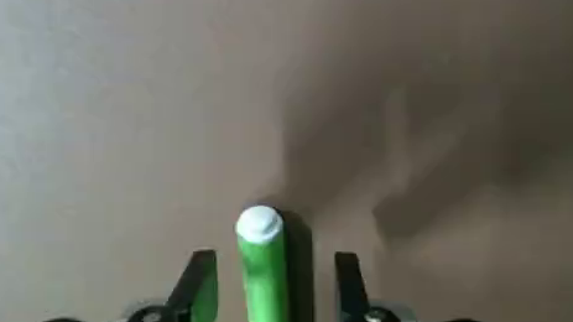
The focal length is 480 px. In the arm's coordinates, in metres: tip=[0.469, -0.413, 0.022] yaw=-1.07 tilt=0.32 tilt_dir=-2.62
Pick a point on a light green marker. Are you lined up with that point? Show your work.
Light green marker: at (267, 301)
Going straight down, the gripper lands at: (278, 260)
Offset right in the image ≈ -0.004 m
Offset up in the image ≈ -0.017 m
Image right, in the arm's axes = (cos(yaw), sin(yaw)) = (cos(-1.07), sin(-1.07)) = (0.480, -0.877)
Image up, in the arm's axes = (-sin(yaw), cos(yaw)) = (0.877, 0.480)
Move = offset right · image right + offset up · image up = -0.004 · (0.480, -0.877) + (-0.017) · (0.877, 0.480) = (-0.017, -0.005) m
Target = tip + move = (0.469, -0.413) + (-0.017, -0.005) = (0.452, -0.418) m
Distance to move = √((-0.017)² + (-0.005)²) = 0.018 m
Lined up (within 0.02 m)? 0.018 < 0.02, so yes
